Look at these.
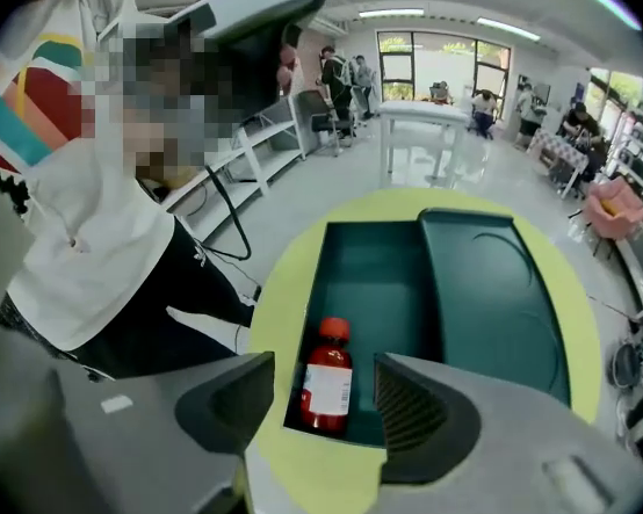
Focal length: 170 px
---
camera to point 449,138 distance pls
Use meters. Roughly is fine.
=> 0.85 metres.
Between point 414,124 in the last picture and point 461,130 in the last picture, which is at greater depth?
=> Point 414,124 in the last picture.
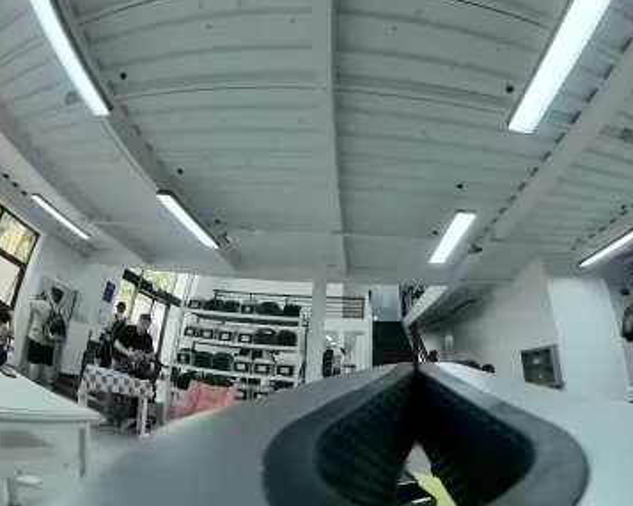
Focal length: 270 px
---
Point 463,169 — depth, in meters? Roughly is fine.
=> 2.10 metres.
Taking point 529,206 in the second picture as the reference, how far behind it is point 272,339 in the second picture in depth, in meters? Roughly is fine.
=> 1.76 metres.
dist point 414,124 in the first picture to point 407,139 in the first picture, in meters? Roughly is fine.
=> 0.11 metres.
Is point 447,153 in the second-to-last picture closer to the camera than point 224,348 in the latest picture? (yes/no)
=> Yes.
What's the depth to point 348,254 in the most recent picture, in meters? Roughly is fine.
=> 4.19 metres.
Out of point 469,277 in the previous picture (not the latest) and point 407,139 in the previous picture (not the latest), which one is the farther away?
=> Point 407,139 in the previous picture (not the latest).
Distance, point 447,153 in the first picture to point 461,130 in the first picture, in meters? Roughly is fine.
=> 0.24 metres.
